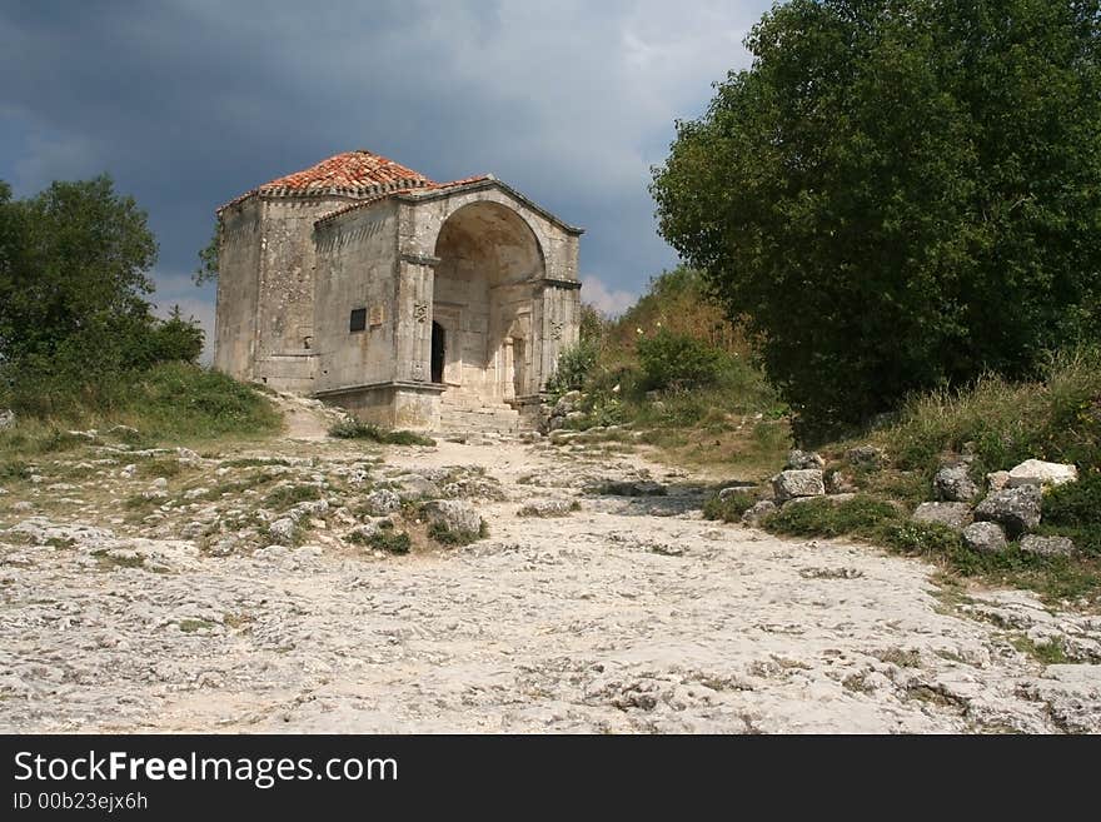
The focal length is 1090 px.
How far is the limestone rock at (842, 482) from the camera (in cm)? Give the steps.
Edge pixels: (824, 488), (856, 488)
True span ≈ 32.5 cm
Span in the image = 856 - 824 = 32 px
Depth = focal length × true span / span in the image = 1090 × 32.5 / 32 = 1107.0 cm
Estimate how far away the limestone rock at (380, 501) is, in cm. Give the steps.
Edge pixels: (363, 505), (401, 505)
True span ≈ 37.1 cm
Span in the image = 401 - 363 = 38 px
Depth = focal length × true span / span in the image = 1090 × 37.1 / 38 = 1064.2 cm
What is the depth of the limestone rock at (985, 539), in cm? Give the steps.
Edge pixels: (961, 537), (1006, 537)
True span ≈ 35.7 cm
Span in the image = 1006 - 961 = 45 px
Depth = focal length × true span / span in the image = 1090 × 35.7 / 45 = 864.7 cm
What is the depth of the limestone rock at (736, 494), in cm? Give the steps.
Edge pixels: (718, 493), (756, 493)
True span ≈ 41.8 cm
Span in the image = 756 - 718 = 38 px
Depth = focal length × true span / span in the image = 1090 × 41.8 / 38 = 1199.0 cm
